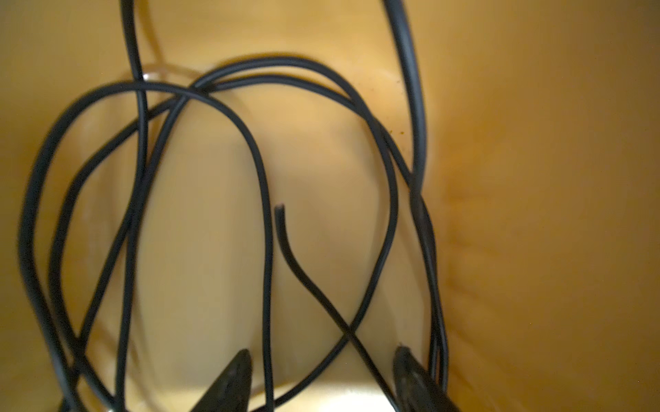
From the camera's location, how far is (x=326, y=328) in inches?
3.78

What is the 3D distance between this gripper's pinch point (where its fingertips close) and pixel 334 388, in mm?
15

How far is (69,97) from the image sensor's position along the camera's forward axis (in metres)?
0.09

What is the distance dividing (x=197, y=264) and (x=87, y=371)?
2.28 inches

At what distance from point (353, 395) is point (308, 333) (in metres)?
0.03

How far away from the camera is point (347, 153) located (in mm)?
93

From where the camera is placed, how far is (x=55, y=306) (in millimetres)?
88

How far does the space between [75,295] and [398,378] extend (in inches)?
5.03

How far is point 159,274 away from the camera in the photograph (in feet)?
0.32

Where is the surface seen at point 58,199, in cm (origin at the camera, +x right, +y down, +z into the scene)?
(-10.4, -1.0, 9.2)

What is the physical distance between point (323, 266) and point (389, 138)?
54mm

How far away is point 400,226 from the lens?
0.307 feet

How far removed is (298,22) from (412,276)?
9.4 cm

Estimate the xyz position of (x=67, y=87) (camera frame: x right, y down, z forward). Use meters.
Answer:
(-0.094, -0.048, 0.086)

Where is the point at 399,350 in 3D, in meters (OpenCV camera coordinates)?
(0.028, 0.041, 0.081)

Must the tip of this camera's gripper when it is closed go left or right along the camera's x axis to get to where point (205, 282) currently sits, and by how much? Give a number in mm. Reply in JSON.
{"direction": "left", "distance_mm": 47}

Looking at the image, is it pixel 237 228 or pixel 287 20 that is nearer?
pixel 287 20

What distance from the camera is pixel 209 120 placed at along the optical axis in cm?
9.3

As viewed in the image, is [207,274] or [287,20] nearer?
[287,20]

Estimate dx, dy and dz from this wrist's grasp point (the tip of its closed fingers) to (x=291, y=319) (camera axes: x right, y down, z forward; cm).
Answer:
(-1.2, -1.4, 0.2)

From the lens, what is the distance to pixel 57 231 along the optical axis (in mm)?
90

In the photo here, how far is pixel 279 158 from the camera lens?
94 mm
